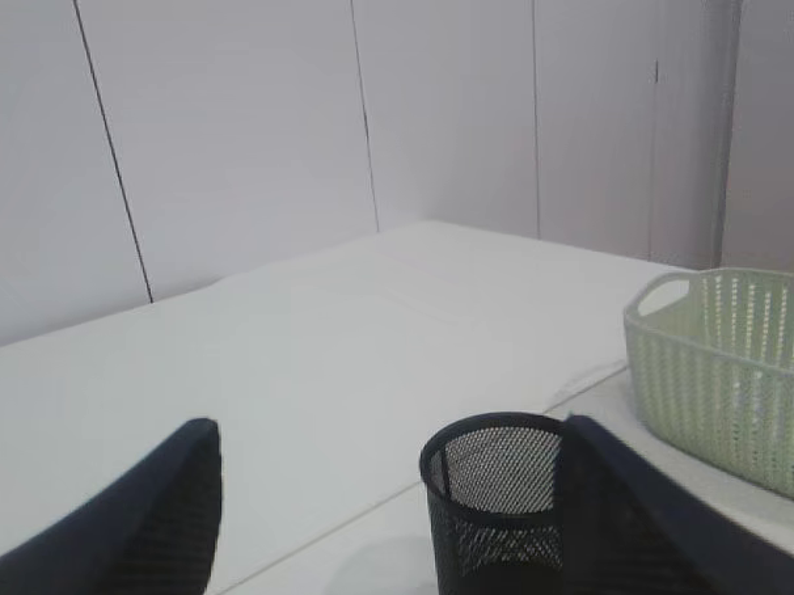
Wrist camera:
For the fingers to line up with the basket at (710,354), the hand should shift 20 cm right.
In the pointing direction, the distance still to close between the jaws and the basket at (710,354) is 25 cm.
